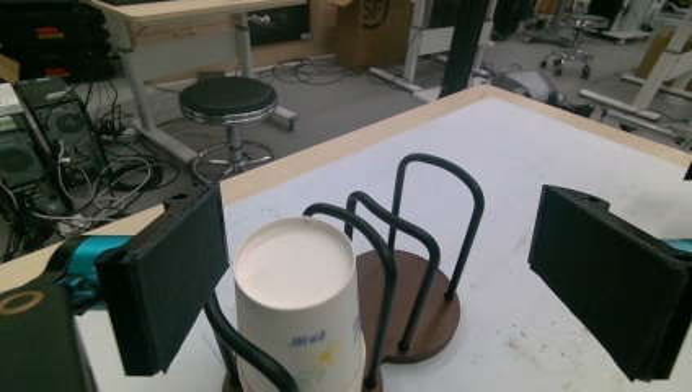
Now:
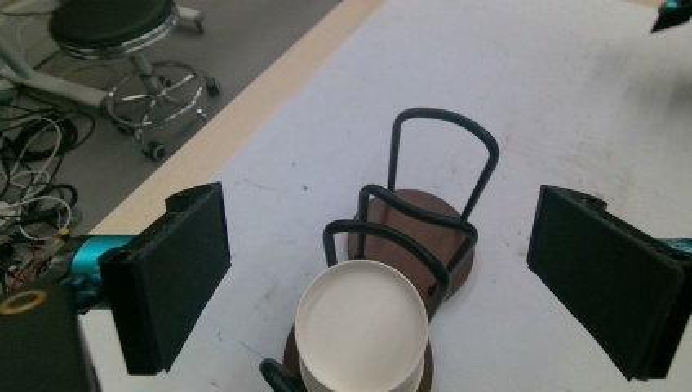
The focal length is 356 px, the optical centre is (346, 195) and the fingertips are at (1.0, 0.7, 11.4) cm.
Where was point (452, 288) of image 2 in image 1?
[420, 347]
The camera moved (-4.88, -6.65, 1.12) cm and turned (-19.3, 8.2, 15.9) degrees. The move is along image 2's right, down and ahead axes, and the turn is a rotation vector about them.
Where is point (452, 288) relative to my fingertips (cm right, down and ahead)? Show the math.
Match in image 1: (420, 347)
Lens distortion: small
Corrected for the turn = (420, 347) rotated by (19.3, -8.2, -15.9) degrees = (384, 202)
Parallax in y = 202 - 288 = -86 px
Pixels from centre = 202 - 195 = 7 px
Depth = (focal length × move down - pixels from centre × move ahead) / parallax = (356 × (-6.65) - 7 × 1.12) / (-86) = (-2367.4 - 7.84) / (-86) = -2375.24 / (-86) = 27.6 cm
Right of the camera ≈ 8.4 cm
Down from the camera ≈ 7.2 cm
Offset = (right, down, depth) - fingertips = (8.4, 7.2, 27.6) - (1.0, 0.7, 11.4) = (7.4, 6.5, 16.2) cm
If I closed now, would that point be between the fingertips? no
